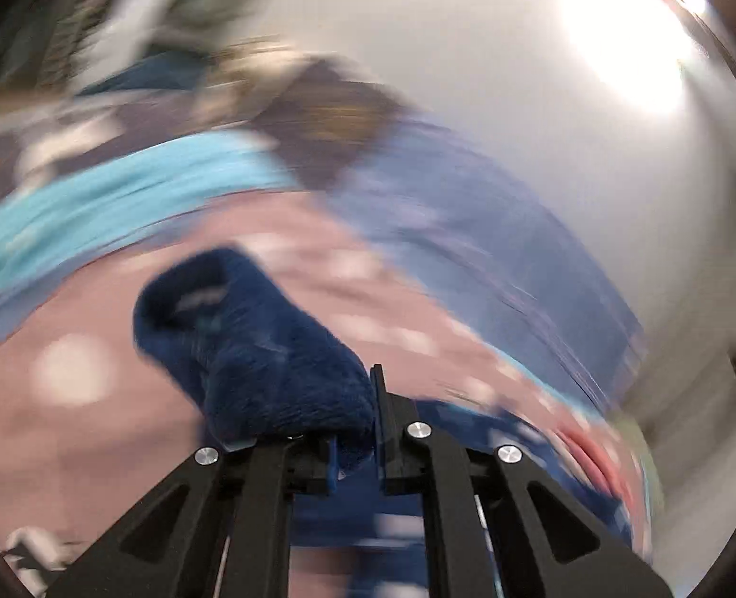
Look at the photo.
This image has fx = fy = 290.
viewer distance to the light blue blanket at (126, 210): 274 mm
distance between the point at (303, 222) and the point at (142, 253): 298 mm
